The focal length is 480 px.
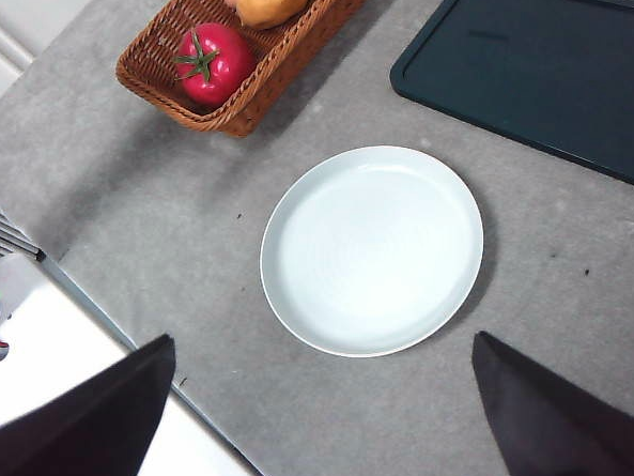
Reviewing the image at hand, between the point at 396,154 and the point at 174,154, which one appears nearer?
the point at 396,154

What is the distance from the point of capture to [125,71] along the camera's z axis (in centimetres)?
53.0

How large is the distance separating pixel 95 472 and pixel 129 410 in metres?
0.01

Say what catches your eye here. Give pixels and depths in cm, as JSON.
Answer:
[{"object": "plate", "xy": [371, 250], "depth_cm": 40.2}, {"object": "basket", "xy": [257, 78], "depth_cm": 44.9}, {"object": "tomato", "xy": [213, 63], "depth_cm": 48.8}]

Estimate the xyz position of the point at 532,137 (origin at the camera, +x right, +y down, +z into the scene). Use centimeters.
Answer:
(17.5, -8.2, 38.9)

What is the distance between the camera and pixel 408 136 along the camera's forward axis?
1.446 feet

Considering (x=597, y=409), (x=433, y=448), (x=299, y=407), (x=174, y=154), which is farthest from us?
(x=174, y=154)

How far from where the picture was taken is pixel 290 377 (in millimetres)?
384

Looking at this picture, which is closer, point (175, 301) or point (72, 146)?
point (175, 301)

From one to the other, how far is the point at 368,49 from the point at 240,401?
14.42 inches

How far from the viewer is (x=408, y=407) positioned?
1.130 ft

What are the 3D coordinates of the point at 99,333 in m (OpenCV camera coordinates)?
(-0.207, 0.091, 0.466)

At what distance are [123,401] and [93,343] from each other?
41.1 cm

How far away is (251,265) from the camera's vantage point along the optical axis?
44.1 centimetres

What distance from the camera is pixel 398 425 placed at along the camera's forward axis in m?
0.34

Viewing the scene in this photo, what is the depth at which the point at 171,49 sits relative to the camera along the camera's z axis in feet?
1.85

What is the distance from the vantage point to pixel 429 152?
16.78 inches

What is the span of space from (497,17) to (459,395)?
35.1cm
